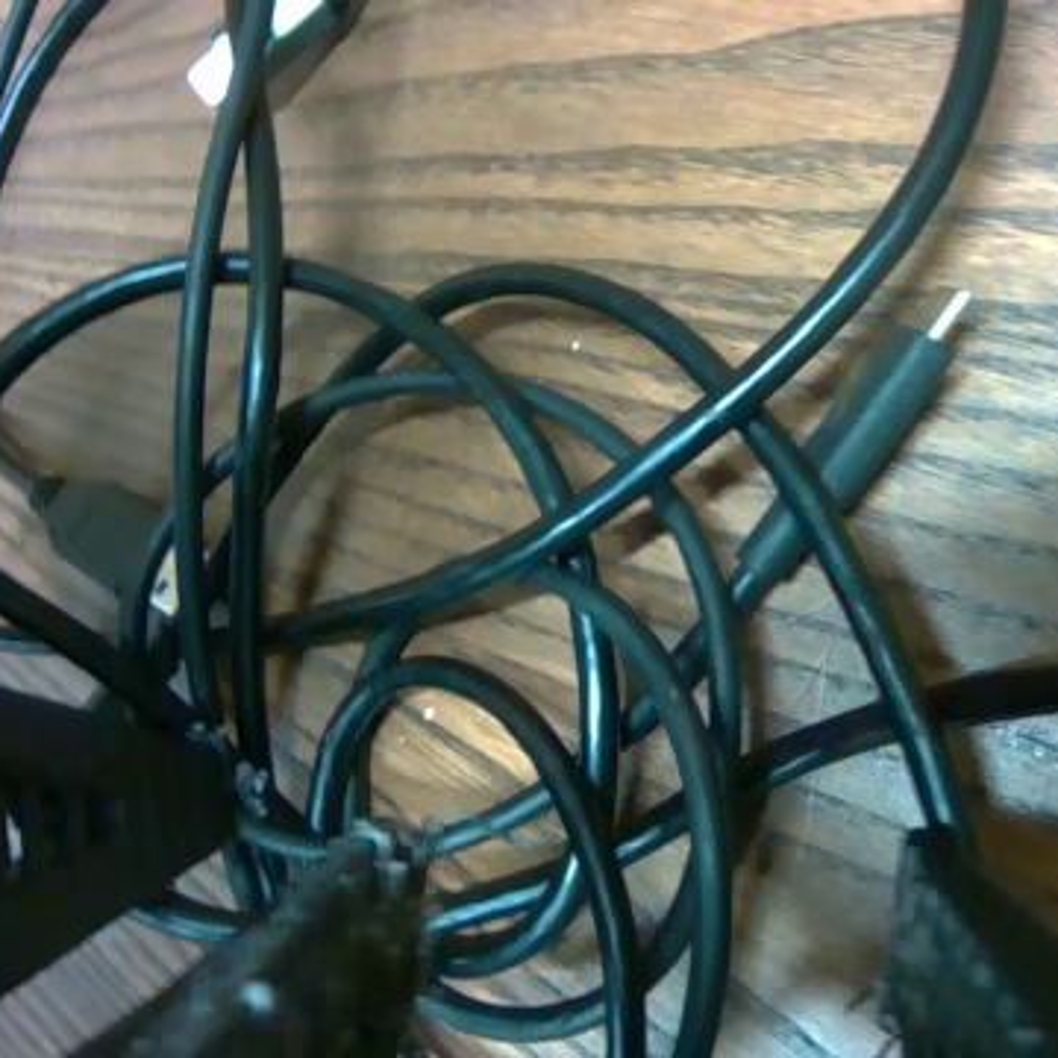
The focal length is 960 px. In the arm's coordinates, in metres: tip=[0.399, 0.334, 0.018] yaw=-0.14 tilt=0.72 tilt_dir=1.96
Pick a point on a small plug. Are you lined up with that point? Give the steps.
Small plug: pixel (886, 398)
Spot straight below the gripper: (713, 855)
Gap right in the picture ~ 0.019 m
Gap up in the picture ~ 0.053 m
Picture right, in the arm's axes = (cos(yaw), sin(yaw)) = (cos(-0.14), sin(-0.14)) = (0.990, -0.140)
Picture up, in the arm's axes = (-sin(yaw), cos(yaw)) = (0.140, 0.990)
Move = gap right * picture right + gap up * picture up = 0.019 * (0.990, -0.140) + 0.053 * (0.140, 0.990) = (0.026, 0.050) m
Target = tip + move = (0.399, 0.334) + (0.026, 0.050) = (0.425, 0.384) m
Length of the move = sqrt(0.026**2 + 0.050**2) = 0.056 m
Lined up (within 0.02 m)? 0.056 >= 0.02, so no
